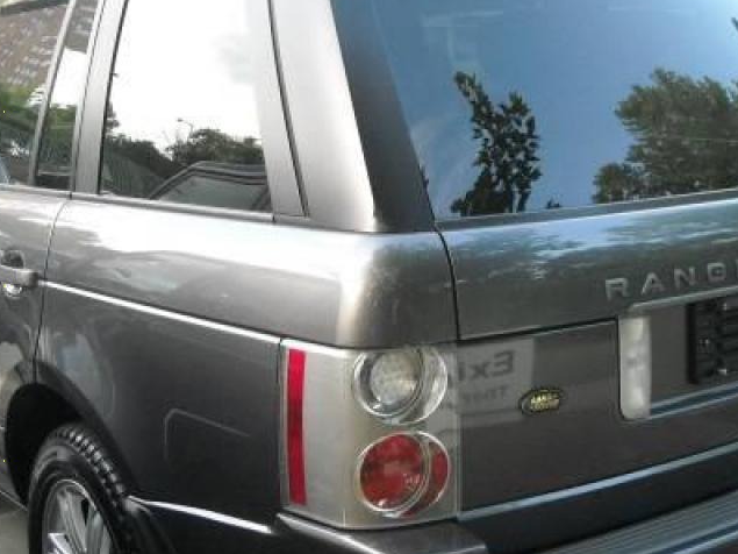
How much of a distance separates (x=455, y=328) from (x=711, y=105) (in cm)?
105

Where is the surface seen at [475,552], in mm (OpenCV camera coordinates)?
(193, 495, 2123)

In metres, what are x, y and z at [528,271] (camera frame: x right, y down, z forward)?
(0.30, -0.01, 2.24)

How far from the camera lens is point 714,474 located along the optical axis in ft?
8.43

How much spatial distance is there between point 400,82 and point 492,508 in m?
0.84

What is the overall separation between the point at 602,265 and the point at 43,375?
1.45m

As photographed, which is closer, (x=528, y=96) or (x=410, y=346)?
(x=410, y=346)

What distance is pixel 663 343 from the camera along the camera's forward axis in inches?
95.9

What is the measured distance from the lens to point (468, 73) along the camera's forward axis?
245 cm

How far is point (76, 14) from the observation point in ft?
10.4

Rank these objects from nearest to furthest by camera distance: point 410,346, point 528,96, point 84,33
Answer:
point 410,346
point 528,96
point 84,33

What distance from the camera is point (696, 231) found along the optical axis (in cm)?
249

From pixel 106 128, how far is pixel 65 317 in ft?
1.59

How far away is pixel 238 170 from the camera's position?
2.53 m

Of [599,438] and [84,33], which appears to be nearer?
[599,438]

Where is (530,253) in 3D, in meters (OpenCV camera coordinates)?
(0.31, -0.04, 2.26)

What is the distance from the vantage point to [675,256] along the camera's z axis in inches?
95.6

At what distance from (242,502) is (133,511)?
0.39m

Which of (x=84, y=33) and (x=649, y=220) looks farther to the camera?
(x=84, y=33)

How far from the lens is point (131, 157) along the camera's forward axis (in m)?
2.87

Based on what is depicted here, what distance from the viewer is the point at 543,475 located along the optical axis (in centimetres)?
230

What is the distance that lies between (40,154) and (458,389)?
1607 millimetres

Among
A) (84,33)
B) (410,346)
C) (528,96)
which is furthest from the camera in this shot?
(84,33)
